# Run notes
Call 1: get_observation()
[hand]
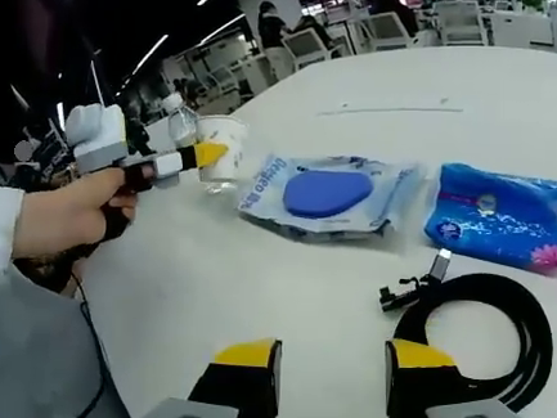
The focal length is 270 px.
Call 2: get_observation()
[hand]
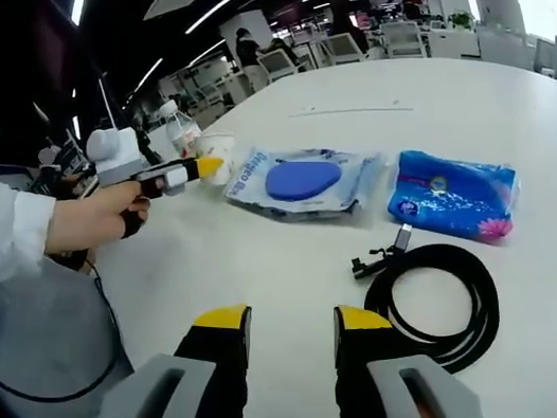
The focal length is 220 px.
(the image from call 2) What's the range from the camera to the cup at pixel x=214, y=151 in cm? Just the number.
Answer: 32.1
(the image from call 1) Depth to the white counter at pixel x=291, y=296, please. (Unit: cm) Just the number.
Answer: 22.2
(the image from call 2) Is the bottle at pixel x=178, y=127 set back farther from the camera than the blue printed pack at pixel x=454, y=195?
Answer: yes
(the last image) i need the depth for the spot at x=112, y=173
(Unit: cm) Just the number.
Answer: 21.5
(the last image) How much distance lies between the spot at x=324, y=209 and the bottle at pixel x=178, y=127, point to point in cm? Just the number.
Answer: 29.5
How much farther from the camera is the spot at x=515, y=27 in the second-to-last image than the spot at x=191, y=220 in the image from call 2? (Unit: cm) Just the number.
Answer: 103.3
